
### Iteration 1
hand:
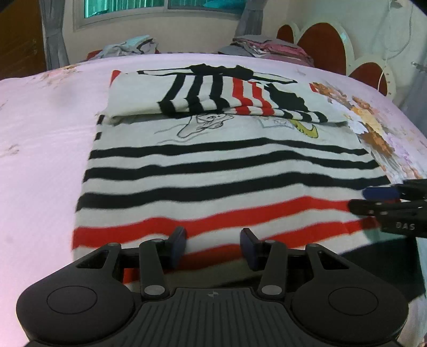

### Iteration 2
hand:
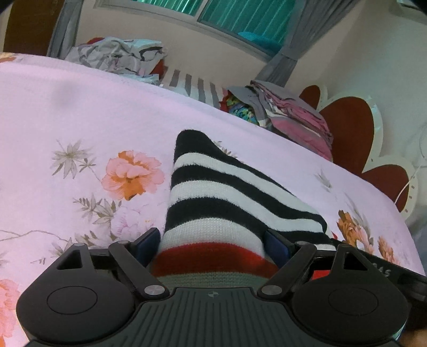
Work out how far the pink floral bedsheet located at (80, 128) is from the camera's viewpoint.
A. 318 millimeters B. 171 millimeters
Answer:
B. 171 millimeters
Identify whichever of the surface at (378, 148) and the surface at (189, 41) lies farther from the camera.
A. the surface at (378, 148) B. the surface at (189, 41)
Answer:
B. the surface at (189, 41)
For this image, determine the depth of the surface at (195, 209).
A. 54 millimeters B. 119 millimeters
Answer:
B. 119 millimeters
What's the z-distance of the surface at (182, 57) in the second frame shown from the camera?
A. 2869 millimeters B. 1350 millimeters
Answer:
B. 1350 millimeters
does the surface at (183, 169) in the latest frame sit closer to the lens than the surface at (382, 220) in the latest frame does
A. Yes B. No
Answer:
A. Yes
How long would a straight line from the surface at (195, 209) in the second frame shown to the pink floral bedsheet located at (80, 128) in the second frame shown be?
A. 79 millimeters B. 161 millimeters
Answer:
B. 161 millimeters
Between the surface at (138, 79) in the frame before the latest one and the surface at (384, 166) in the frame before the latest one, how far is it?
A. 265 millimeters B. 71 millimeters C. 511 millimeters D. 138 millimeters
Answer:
C. 511 millimeters
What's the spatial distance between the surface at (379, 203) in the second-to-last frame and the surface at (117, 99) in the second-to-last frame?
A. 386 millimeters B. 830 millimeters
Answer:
A. 386 millimeters
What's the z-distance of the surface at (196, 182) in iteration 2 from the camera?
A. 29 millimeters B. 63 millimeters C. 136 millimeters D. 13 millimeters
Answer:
C. 136 millimeters
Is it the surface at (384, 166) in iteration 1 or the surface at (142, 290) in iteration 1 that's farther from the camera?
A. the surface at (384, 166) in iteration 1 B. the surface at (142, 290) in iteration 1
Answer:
A. the surface at (384, 166) in iteration 1
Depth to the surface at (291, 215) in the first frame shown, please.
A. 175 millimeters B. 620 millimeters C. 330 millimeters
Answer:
A. 175 millimeters
